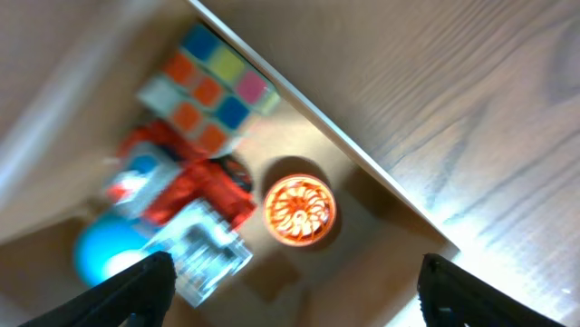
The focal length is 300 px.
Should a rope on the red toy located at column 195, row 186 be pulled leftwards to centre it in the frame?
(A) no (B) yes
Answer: (A)
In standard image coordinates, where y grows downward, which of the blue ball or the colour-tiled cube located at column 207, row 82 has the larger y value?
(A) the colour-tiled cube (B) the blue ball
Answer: (B)
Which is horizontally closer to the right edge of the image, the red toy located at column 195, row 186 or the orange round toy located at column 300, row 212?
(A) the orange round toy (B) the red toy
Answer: (A)
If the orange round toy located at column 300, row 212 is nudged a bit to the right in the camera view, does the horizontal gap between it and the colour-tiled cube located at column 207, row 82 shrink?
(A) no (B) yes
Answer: (A)
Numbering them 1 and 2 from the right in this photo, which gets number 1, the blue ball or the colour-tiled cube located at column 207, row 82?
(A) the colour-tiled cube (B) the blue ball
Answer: (A)
